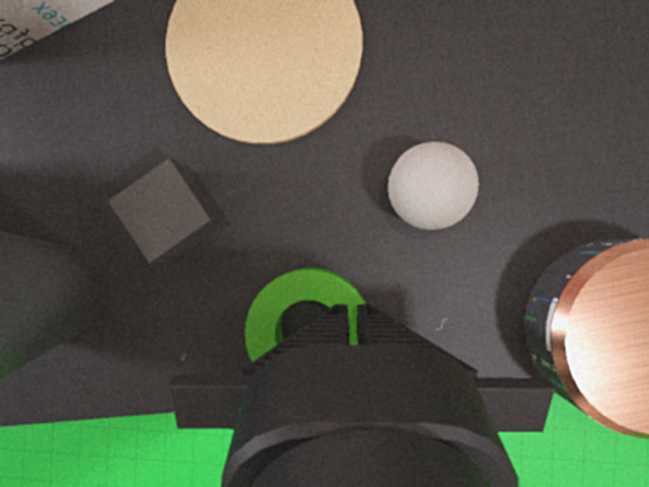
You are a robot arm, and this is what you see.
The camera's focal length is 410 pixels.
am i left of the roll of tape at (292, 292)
no

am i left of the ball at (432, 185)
yes

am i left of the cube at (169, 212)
no

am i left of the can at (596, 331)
yes

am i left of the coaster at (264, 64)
no

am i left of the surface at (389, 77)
yes

